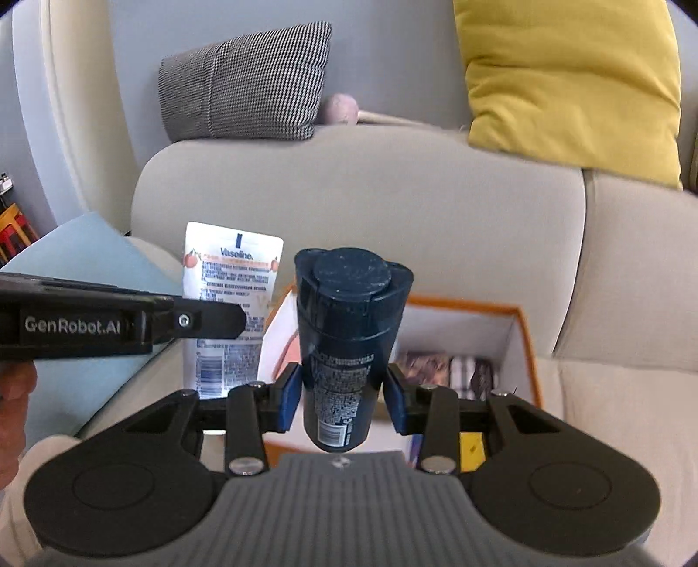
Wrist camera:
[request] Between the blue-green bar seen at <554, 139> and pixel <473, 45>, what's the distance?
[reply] This image doesn't seem to have a blue-green bar in it.
[request] Find the real distance, not the image one, between pixel <493, 153> and pixel <580, 177>.
[reply] About 0.140 m.
